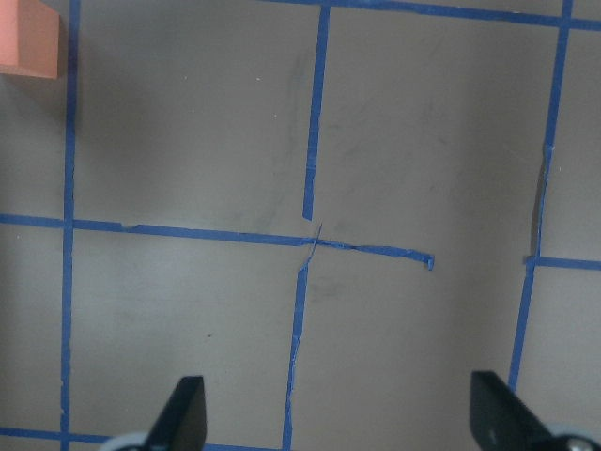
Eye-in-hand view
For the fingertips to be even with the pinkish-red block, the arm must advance 24 cm.
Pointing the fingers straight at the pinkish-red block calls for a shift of 25 cm to the left and 21 cm up.
